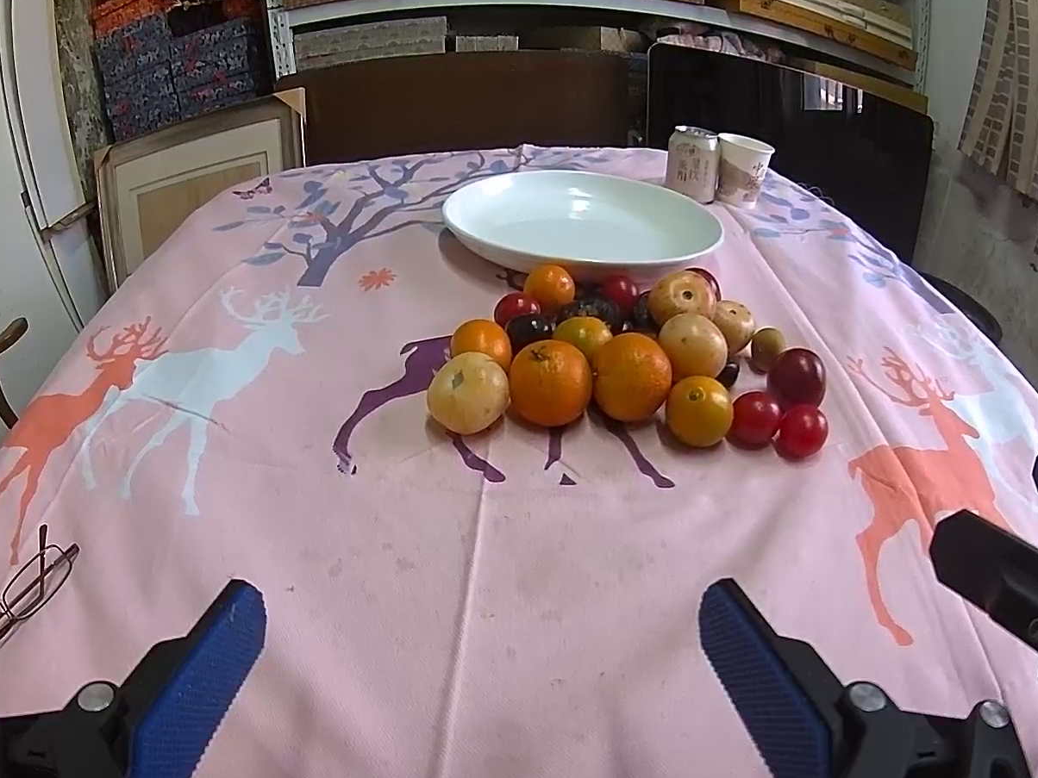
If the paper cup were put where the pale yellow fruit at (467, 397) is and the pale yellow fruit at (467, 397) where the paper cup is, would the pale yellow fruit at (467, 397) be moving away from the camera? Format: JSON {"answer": "yes"}
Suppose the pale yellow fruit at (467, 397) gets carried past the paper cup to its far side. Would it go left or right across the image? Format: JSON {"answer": "right"}
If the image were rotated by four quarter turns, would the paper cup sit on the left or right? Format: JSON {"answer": "right"}
